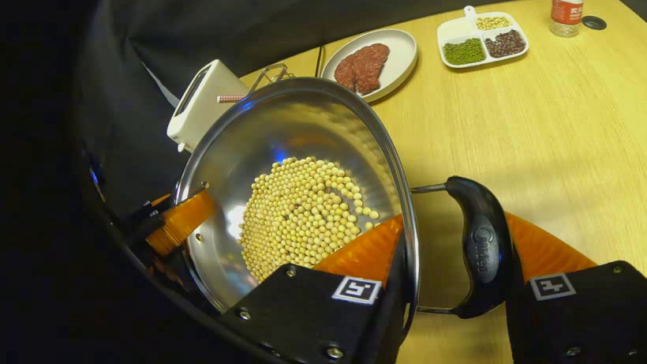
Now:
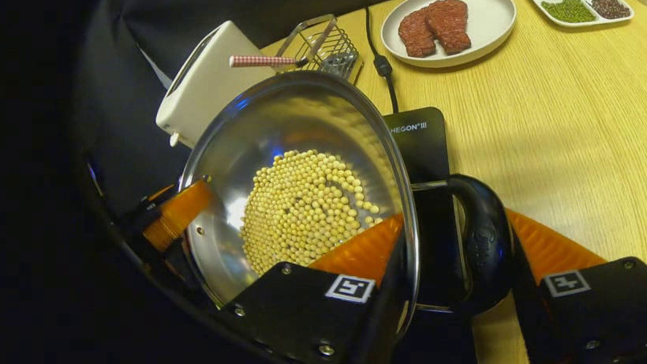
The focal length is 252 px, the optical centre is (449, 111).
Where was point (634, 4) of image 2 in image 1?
[541, 36]
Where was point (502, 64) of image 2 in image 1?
[397, 104]
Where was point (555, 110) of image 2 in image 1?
[420, 140]
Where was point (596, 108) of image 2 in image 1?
[453, 140]
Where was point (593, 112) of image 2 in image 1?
[449, 143]
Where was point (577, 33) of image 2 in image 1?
[466, 73]
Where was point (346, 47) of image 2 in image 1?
hidden
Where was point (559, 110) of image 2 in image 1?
[423, 141]
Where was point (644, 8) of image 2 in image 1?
[552, 38]
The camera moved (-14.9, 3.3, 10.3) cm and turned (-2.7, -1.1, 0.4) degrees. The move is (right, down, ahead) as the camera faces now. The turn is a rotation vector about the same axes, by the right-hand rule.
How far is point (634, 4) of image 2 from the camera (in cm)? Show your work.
Same point in image 1: (541, 36)
Lens distortion: too large to triangulate
Depth by eye ~ 32.8 cm
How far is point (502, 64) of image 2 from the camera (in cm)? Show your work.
Same point in image 1: (397, 104)
Lens distortion: too large to triangulate
Depth by eye ~ 30.9 cm
